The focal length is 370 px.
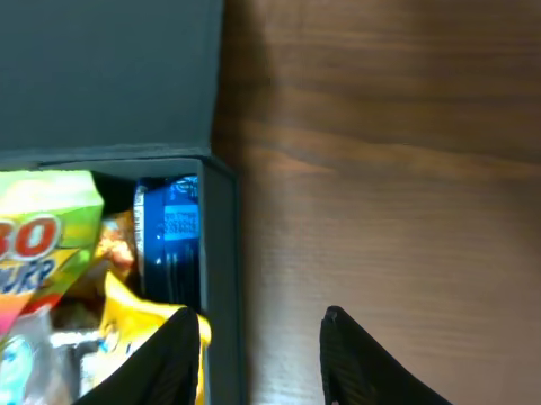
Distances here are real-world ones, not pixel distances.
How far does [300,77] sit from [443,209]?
0.385ft

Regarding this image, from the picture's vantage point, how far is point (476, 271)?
0.717 ft

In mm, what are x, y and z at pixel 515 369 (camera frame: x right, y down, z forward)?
(142, 97, 216)

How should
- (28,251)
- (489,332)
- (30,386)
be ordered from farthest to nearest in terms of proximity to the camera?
(489,332)
(28,251)
(30,386)

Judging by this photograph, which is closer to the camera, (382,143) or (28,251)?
(28,251)

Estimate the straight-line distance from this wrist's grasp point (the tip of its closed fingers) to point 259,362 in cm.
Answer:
14.2

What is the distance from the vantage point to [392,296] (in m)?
0.22

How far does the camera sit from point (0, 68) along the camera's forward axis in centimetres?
17.2

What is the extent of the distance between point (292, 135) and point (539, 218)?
15.2 centimetres

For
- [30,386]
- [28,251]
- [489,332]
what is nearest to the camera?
[30,386]

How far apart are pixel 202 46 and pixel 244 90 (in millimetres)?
59

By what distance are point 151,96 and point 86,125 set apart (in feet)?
0.10

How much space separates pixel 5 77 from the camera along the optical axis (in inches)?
6.65

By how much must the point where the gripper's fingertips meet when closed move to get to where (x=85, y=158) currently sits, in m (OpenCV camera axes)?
(-0.073, -0.053, 0.053)

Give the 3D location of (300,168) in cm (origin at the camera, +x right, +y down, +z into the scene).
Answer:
(1.8, -2.1, 22.4)

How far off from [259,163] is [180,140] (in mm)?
86

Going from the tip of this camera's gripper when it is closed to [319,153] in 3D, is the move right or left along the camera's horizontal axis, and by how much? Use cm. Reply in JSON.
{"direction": "right", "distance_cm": 3.4}

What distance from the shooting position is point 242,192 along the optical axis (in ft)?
0.74

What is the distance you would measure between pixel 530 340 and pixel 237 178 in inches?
7.67

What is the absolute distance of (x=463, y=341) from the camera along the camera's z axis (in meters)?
0.22

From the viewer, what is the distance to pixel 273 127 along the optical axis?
0.740 ft

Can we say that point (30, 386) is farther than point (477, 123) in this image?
No

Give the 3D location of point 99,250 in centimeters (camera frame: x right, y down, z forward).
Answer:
(-8.6, 2.4, 18.0)

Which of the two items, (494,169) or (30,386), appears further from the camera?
(494,169)

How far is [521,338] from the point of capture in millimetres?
216

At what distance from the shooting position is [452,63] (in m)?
0.22

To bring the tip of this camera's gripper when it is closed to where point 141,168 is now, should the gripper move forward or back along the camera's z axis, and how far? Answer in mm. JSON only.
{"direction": "forward", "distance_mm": 68}
